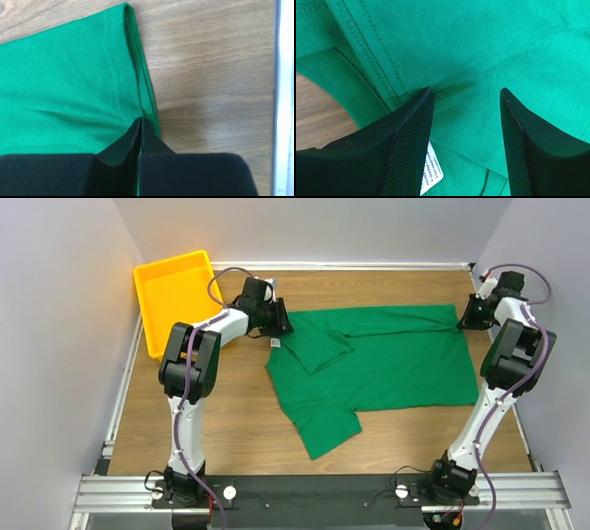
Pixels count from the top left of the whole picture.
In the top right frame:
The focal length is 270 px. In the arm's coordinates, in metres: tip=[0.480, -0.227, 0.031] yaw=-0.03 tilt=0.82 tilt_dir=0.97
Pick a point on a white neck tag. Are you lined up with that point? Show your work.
White neck tag: pixel (431, 172)
Spot straight below the gripper: (458, 85)
Offset right in the image ~ -0.019 m
Offset up in the image ~ -0.051 m
Image right, in the arm's axes = (cos(yaw), sin(yaw)) = (cos(-0.03), sin(-0.03)) = (1.000, -0.030)
Image up, in the arm's axes = (-sin(yaw), cos(yaw)) = (0.030, 1.000)
Move = offset right * image right + offset up * image up = -0.019 * (1.000, -0.030) + (-0.051) * (0.030, 1.000) = (-0.021, -0.050) m
New position = tip + move = (0.480, -0.227) + (-0.021, -0.050) = (0.459, -0.277) m
Distance to move = sqrt((-0.021)**2 + (-0.050)**2) = 0.054 m
Lined up (within 0.02 m)? 0.054 >= 0.02, so no
